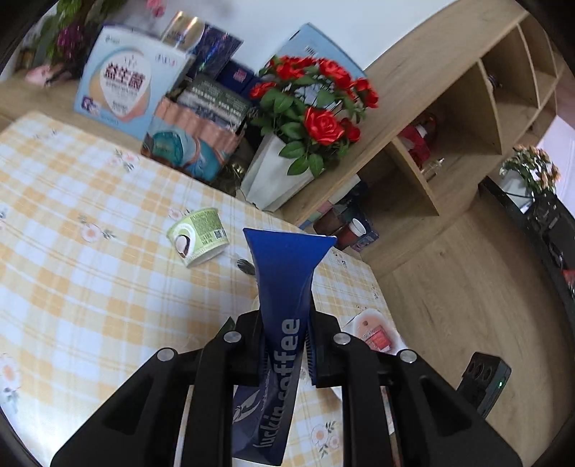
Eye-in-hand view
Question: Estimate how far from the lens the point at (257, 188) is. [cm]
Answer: 53.7 centimetres

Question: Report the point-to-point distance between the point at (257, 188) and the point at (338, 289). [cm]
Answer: 32.7 centimetres

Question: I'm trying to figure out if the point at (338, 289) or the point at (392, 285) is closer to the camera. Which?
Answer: the point at (338, 289)

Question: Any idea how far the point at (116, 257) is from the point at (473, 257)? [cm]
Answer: 98.3 centimetres

